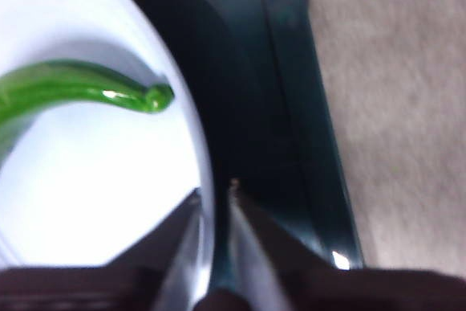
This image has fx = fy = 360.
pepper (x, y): 42,95
